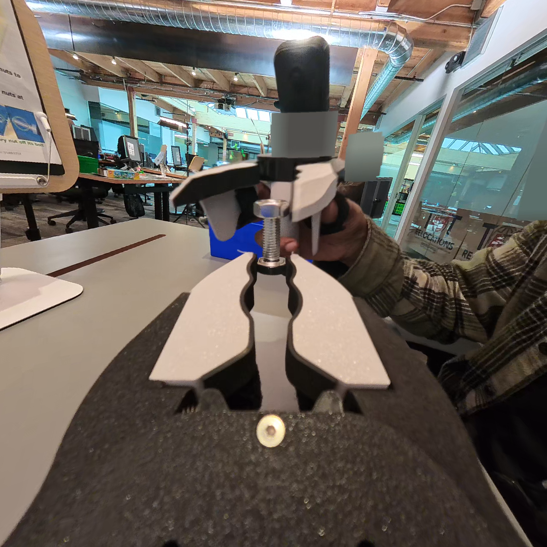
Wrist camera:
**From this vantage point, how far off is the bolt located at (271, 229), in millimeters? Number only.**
123

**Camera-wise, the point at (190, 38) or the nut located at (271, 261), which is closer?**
nut located at (271, 261)

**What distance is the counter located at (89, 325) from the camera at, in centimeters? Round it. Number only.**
29

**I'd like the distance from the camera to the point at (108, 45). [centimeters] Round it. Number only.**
379

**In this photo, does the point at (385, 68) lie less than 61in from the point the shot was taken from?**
Nope.

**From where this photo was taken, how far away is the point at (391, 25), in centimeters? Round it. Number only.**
275

